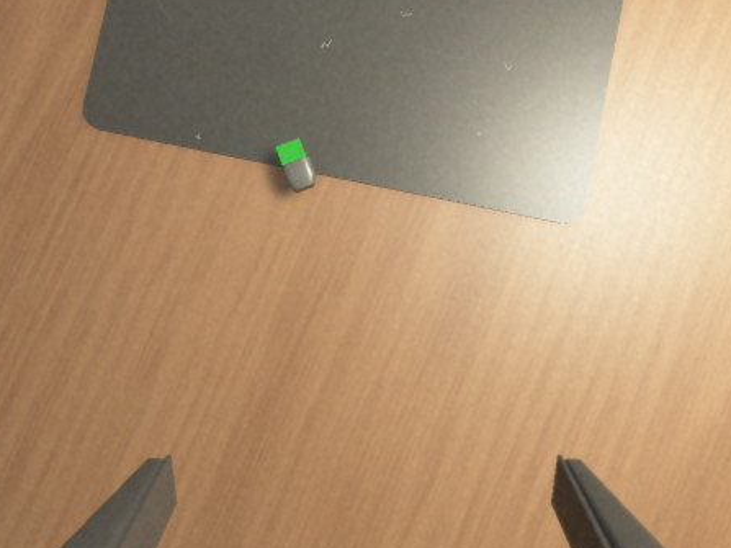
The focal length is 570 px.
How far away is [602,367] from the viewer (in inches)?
15.29

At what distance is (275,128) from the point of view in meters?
0.395

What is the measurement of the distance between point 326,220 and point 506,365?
0.522ft

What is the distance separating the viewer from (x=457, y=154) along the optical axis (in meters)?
0.394

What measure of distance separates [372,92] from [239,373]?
0.214 meters

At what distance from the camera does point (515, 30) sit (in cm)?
39.8

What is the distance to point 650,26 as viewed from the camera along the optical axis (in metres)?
0.400

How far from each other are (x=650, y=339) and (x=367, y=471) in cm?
21.4

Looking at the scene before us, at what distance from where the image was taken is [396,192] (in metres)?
0.395

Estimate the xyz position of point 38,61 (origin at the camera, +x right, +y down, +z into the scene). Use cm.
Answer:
(-22.7, -14.8, 39.9)

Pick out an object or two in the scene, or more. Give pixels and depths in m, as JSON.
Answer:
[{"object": "plug", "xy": [296, 166], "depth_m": 0.378}]

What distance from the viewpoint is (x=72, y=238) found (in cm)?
39.3

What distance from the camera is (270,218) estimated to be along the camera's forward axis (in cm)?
39.4

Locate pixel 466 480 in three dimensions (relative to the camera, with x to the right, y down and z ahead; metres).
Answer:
(0.069, 0.140, 0.385)
